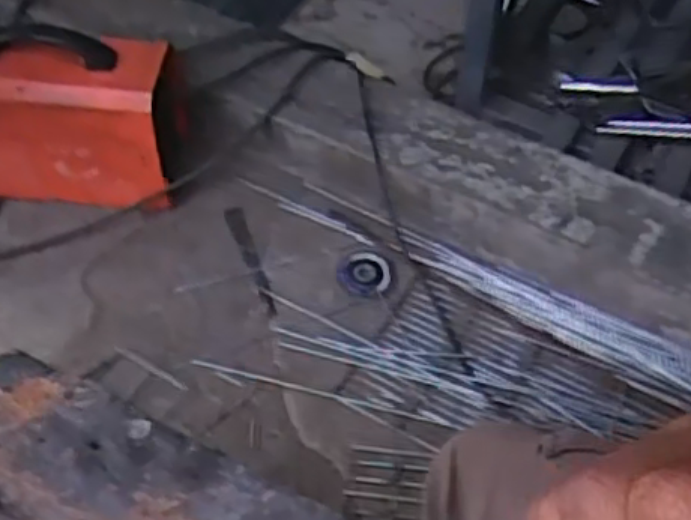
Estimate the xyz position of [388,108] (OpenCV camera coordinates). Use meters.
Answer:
(0.059, -0.209, 1.267)

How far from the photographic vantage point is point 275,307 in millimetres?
1185

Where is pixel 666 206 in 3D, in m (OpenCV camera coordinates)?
(0.406, -0.067, 1.149)

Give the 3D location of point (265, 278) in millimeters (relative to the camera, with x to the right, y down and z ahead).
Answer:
(-106, 25, 1207)

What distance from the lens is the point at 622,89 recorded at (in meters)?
1.448

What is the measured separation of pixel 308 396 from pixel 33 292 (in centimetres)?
40.0

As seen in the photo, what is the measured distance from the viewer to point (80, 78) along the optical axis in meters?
1.140

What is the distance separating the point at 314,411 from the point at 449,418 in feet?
0.531

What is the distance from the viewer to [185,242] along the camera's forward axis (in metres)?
1.243

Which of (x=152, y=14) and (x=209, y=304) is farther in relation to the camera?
(x=152, y=14)

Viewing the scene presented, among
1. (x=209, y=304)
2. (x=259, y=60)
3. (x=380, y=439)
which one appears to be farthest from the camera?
(x=259, y=60)

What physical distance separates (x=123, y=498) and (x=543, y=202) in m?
0.718

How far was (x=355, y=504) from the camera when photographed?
3.339 ft

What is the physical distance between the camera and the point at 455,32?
1.995 meters

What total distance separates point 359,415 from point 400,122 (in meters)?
0.404

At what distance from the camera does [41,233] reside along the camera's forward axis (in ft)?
4.105

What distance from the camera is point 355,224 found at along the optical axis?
1265 mm

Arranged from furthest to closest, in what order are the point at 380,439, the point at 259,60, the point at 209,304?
the point at 259,60
the point at 209,304
the point at 380,439

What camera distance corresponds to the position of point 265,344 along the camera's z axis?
3.783ft

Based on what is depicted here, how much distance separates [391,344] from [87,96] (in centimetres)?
48.8

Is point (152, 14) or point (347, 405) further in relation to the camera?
point (152, 14)

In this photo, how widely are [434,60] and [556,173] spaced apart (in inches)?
29.54

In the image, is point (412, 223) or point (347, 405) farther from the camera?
point (412, 223)
